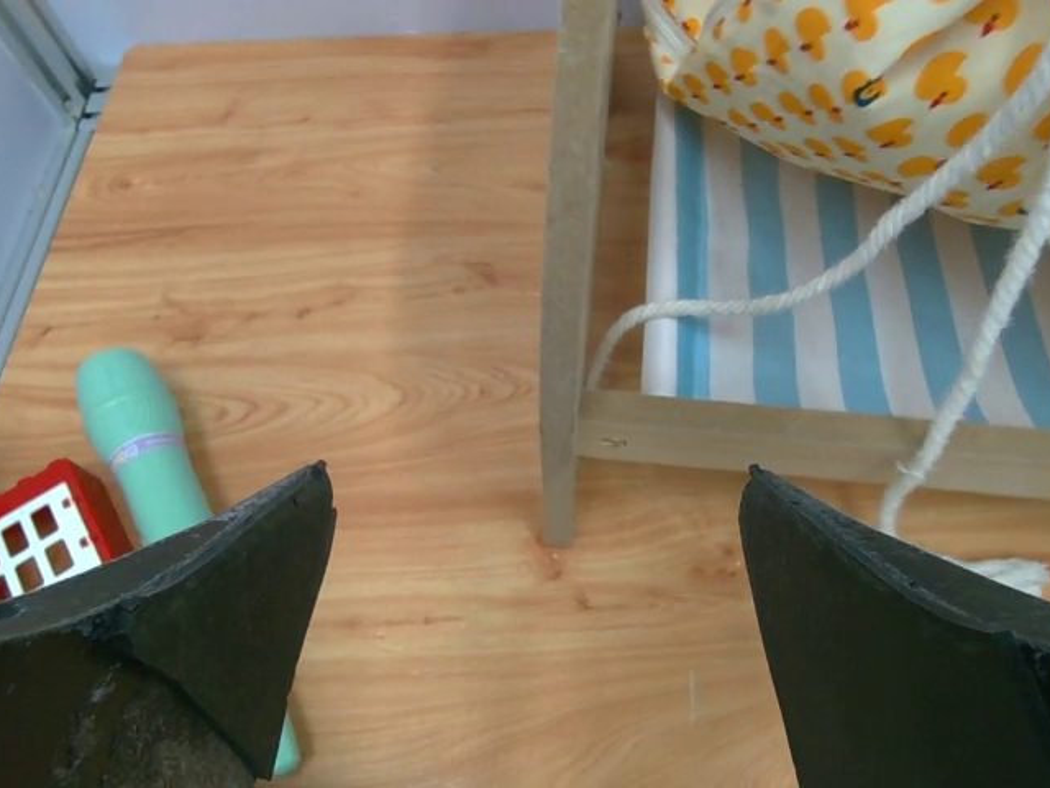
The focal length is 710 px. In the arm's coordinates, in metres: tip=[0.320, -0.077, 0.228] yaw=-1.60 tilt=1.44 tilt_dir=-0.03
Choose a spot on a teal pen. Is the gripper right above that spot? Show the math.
Teal pen: pixel (127, 403)
Where the gripper would land: (549, 675)
Error right in the picture ≈ -0.215 m
Error up in the picture ≈ 0.122 m
Picture right, in the arm's axes = (cos(yaw), sin(yaw)) = (cos(-1.60), sin(-1.60)) = (-0.029, -1.000)
Picture up, in the arm's axes = (-sin(yaw), cos(yaw)) = (1.000, -0.029)
Move = error right × picture right + error up × picture up = -0.215 × (-0.029, -1.000) + 0.122 × (1.000, -0.029) = (0.128, 0.211) m
Goal = tip + move = (0.320, -0.077) + (0.128, 0.211) = (0.448, 0.134) m
Length of the move = √(0.128² + 0.211²) = 0.247 m
Lined up (within 0.02 m)? 0.247 ≥ 0.02, so no
